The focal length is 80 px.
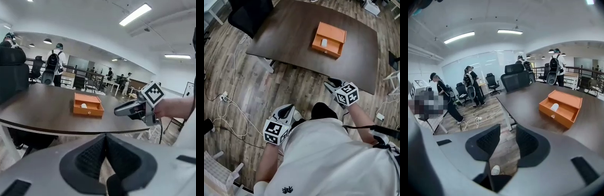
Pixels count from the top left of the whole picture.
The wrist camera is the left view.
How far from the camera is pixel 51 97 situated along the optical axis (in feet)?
2.279

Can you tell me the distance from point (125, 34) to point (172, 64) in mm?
3128

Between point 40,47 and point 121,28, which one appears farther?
point 40,47

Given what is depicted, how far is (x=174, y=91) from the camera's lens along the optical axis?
10.323ft

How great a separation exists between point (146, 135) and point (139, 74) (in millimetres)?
4423

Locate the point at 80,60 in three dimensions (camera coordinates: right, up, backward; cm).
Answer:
(-101.6, 216.4, -433.5)

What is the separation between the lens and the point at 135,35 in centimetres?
284.3

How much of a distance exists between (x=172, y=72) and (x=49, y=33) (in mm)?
6251

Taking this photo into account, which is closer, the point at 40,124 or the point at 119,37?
the point at 40,124

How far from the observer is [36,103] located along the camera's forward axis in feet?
1.756

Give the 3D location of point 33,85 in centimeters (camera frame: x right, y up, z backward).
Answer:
(-79.0, 14.6, -83.2)

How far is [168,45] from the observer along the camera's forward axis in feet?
7.357

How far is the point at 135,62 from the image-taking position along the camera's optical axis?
3724 millimetres

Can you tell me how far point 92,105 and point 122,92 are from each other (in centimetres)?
455.5

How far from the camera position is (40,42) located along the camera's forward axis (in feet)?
11.742

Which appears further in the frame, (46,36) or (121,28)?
(46,36)

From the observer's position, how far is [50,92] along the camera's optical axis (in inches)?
30.97
